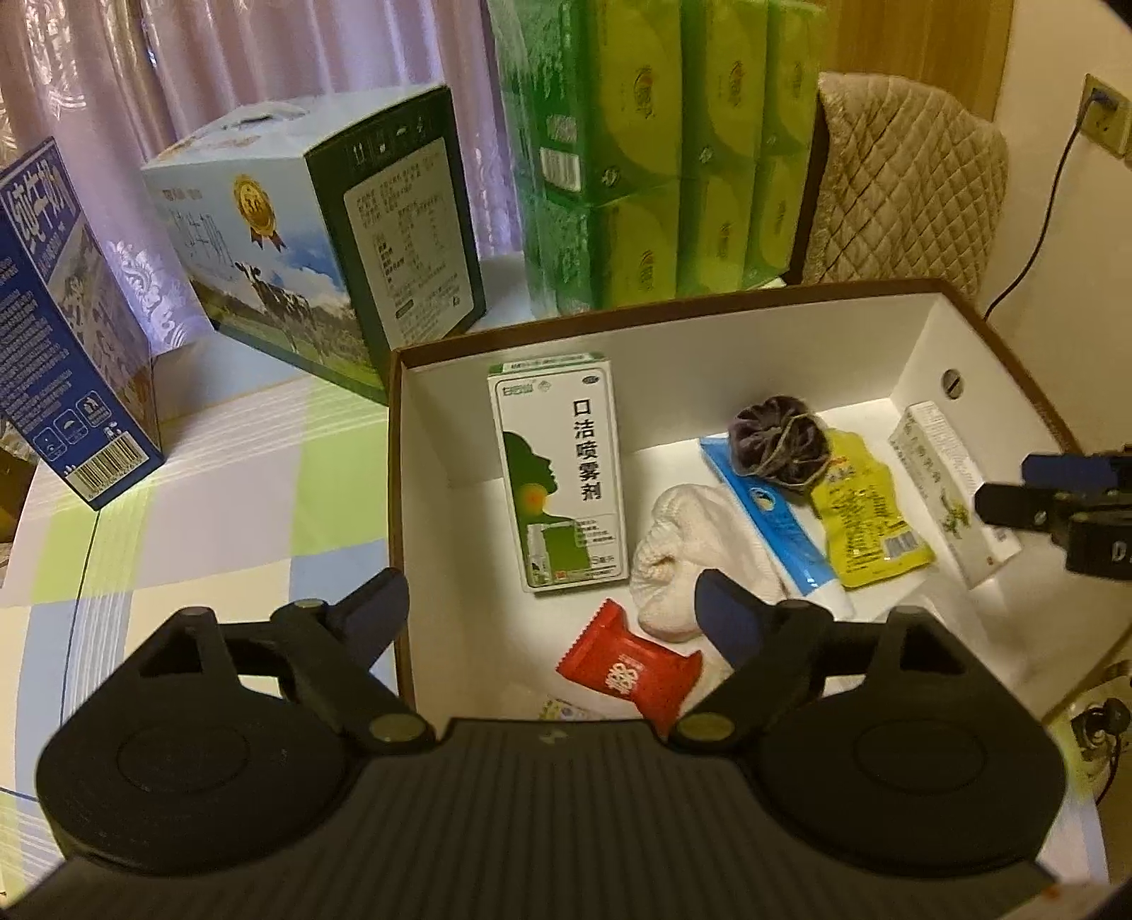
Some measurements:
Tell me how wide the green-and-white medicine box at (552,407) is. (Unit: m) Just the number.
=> 0.055
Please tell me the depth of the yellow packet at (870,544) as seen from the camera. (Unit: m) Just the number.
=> 0.270
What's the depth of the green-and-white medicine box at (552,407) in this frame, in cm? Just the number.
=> 23.8
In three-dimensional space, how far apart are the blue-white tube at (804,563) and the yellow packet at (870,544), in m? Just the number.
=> 0.055
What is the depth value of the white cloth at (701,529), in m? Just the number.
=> 0.234
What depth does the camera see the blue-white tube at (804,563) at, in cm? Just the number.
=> 25.7
